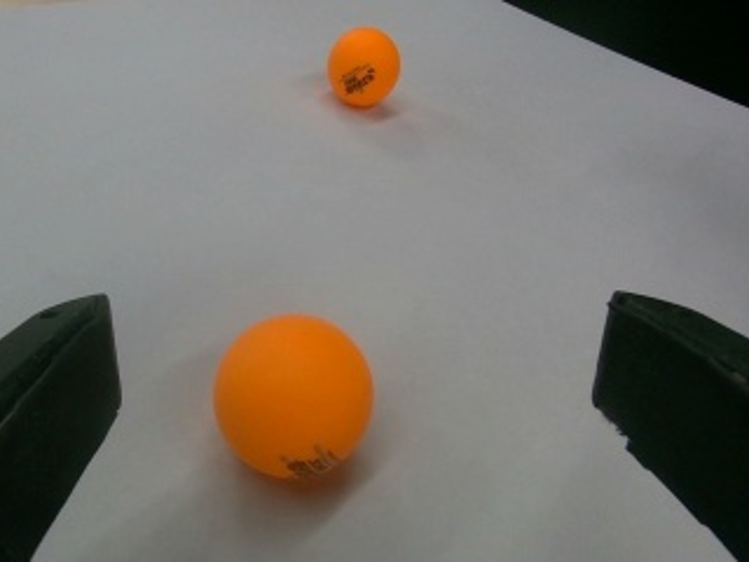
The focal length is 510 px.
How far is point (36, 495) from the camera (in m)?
0.065
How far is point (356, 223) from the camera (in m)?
0.215
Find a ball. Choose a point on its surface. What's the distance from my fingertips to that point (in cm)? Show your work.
Where the fingertips would meet: at (348, 315), depth ≈ 11.4 cm
Ball: at (296, 380), depth ≈ 11.4 cm
Forward = object depth - fingertip depth = 11.4 - 11.4 = 0.0 cm
Right of the fingertips ≈ -1.2 cm
Down from the fingertips ≈ 1.5 cm
Straight-line distance = sqrt(forward^2 + right^2 + down^2) = sqrt(0.0^2 + (-1.2)^2 + 1.5^2) = 1.9 cm
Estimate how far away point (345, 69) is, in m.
0.266
